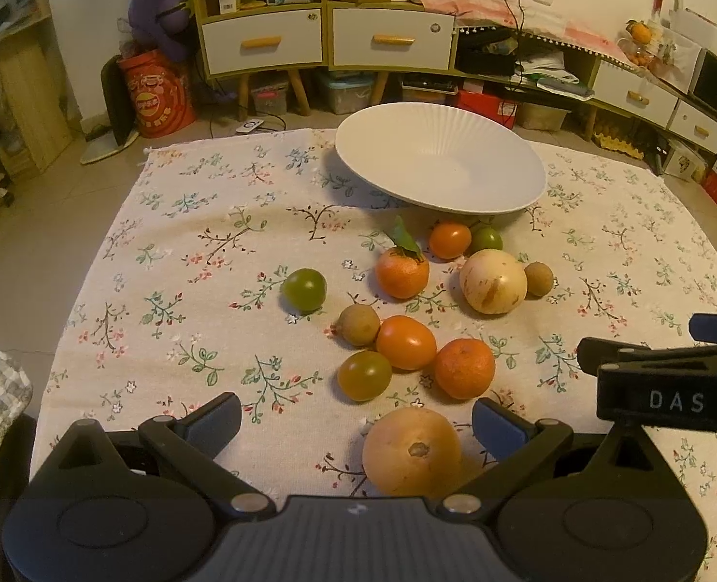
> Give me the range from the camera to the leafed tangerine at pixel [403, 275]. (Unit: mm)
244 millimeters
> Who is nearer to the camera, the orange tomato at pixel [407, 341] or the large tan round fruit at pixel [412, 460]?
the large tan round fruit
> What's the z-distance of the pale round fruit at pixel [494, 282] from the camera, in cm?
23.2 centimeters
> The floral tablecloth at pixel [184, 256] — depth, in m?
0.277 meters
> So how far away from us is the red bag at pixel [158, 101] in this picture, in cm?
99.8 centimeters
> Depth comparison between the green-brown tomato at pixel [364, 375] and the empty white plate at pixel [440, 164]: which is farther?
the empty white plate
